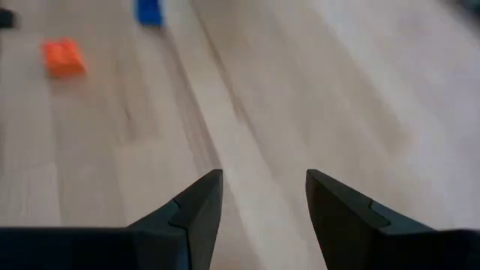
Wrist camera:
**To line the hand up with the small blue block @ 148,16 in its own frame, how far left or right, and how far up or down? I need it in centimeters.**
Go 12.6 centimeters left and 9.0 centimeters up.

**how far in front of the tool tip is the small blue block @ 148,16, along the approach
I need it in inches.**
9.3 inches along the approach axis.

